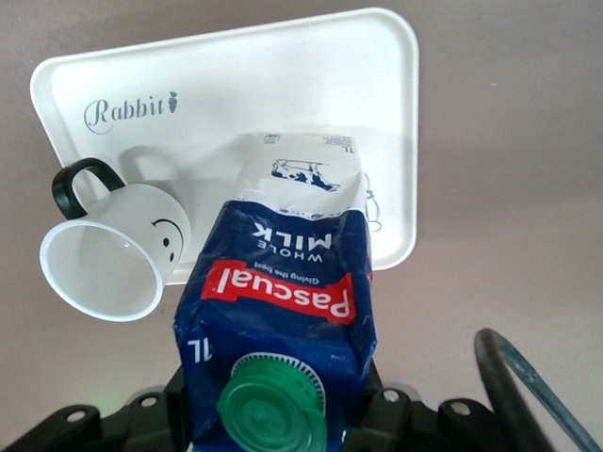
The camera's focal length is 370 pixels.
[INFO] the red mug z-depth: not in the image
